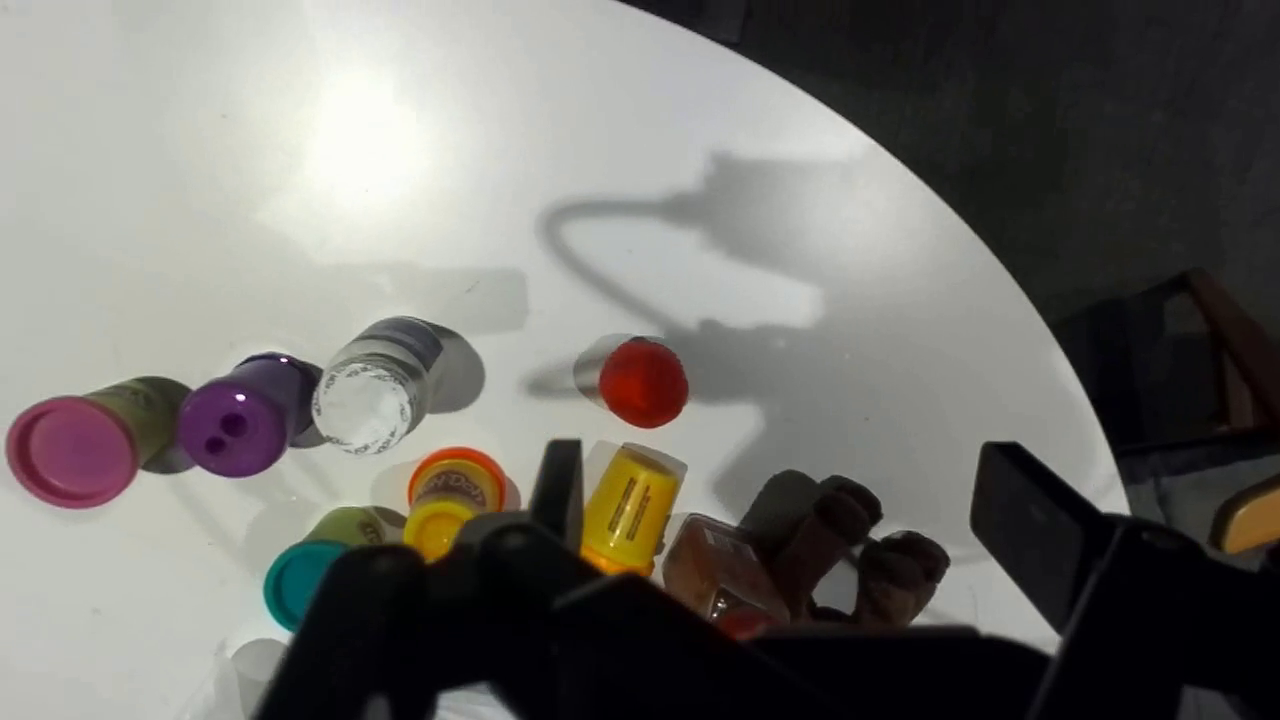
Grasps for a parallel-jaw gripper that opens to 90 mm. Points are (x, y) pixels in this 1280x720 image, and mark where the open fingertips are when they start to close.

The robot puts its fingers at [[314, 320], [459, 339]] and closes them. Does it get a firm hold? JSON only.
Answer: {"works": false, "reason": "slips"}

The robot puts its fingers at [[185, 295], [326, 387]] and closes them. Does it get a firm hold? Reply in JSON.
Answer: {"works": false, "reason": "finger_hits_object"}

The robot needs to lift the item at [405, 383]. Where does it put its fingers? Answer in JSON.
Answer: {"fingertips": [[318, 338], [443, 430]]}

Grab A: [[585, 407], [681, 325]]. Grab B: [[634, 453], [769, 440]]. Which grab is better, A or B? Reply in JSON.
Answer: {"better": "A", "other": "misses"}

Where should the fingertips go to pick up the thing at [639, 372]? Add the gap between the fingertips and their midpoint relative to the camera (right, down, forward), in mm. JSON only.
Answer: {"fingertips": [[583, 398], [697, 355]], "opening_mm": 64, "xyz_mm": [-1, 7, 386]}

